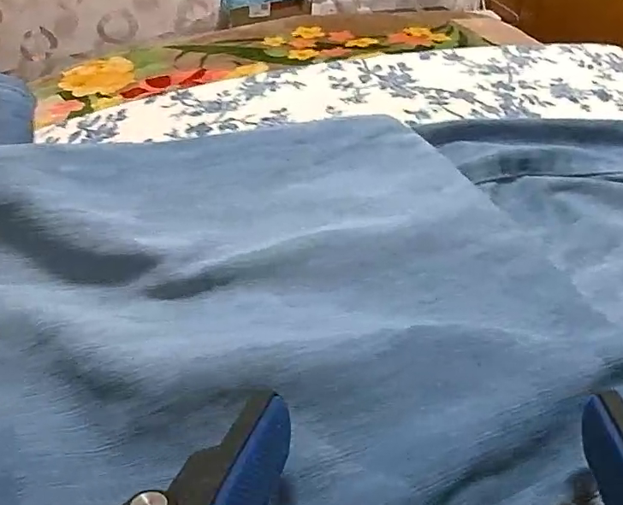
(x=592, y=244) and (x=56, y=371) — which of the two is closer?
(x=56, y=371)

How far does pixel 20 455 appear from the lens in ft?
0.458

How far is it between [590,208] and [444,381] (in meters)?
0.154

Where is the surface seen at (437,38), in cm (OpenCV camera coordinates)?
(30.2, -55.5, 125.7)

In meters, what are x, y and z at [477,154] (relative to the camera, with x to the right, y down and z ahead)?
(0.088, -0.054, 0.272)

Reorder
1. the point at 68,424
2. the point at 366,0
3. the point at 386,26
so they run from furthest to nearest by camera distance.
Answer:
1. the point at 366,0
2. the point at 386,26
3. the point at 68,424

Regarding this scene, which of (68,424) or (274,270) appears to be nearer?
(68,424)

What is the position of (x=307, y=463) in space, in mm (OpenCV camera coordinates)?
(-3, 57, 136)

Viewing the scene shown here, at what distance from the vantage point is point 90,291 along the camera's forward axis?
188mm

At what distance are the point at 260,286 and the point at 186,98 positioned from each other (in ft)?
0.812

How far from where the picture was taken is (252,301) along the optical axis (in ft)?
0.598

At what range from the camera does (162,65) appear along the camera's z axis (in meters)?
1.222

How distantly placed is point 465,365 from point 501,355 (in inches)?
0.45

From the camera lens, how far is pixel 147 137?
1.115 feet

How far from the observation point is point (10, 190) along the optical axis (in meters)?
0.182

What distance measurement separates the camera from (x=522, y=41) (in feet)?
4.055

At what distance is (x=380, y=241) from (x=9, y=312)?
0.463 feet

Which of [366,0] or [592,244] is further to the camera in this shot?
[366,0]

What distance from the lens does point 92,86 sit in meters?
1.159

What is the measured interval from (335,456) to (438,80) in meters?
0.328

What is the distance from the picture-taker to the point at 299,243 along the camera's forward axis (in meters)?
0.197

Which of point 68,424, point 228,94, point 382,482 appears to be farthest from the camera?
point 228,94

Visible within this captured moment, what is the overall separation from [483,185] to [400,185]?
5.7cm
